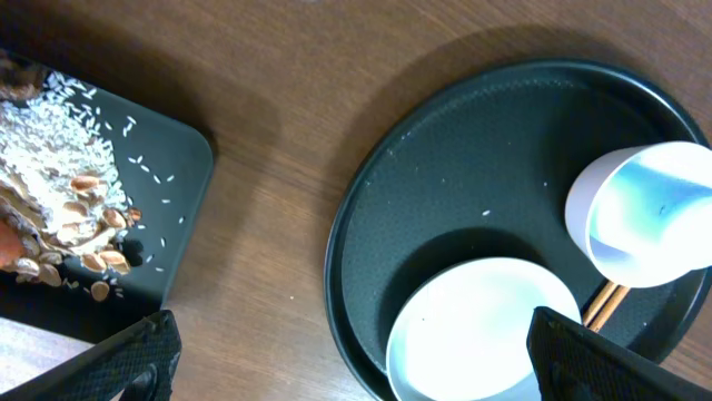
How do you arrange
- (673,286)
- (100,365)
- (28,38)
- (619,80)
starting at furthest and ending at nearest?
(673,286), (619,80), (28,38), (100,365)

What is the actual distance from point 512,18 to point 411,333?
0.937 ft

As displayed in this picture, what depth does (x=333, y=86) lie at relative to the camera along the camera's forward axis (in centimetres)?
28.6

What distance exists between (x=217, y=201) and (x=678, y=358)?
1.650ft

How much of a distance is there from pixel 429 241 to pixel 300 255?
0.379ft

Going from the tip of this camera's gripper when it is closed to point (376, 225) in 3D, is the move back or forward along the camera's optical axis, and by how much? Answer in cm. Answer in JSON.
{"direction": "forward", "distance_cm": 22.0}

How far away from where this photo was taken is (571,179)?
32.3 centimetres

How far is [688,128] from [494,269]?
0.667ft

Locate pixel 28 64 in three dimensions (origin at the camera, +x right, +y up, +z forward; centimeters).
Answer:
(-22.8, 9.5, 24.7)

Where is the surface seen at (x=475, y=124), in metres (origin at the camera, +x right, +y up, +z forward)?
(0.098, 0.064, 0.301)

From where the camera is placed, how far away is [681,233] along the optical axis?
0.798 feet

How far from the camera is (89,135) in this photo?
0.888 feet

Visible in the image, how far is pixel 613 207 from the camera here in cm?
27.7

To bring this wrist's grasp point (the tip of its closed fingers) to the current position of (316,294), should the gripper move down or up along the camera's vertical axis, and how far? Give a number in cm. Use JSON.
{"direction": "down", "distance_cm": 5.1}

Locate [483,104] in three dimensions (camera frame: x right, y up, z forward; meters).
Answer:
(0.104, 0.080, 0.297)

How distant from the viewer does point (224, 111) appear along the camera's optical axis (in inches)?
11.11

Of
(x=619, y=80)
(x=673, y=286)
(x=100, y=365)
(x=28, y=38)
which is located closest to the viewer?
(x=100, y=365)

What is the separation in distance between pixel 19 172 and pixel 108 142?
67 mm

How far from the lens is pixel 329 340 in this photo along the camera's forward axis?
1.123ft

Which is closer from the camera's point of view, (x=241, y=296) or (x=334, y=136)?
(x=334, y=136)

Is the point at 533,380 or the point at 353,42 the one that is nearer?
the point at 353,42

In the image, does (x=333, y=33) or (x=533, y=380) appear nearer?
(x=333, y=33)

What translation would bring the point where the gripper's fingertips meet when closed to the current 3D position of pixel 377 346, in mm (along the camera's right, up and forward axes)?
(20, -106, 251)

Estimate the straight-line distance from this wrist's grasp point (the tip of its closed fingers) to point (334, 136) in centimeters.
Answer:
21.9

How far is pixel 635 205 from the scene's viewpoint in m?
0.264

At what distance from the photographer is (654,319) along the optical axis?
0.366 m

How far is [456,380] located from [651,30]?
361 millimetres
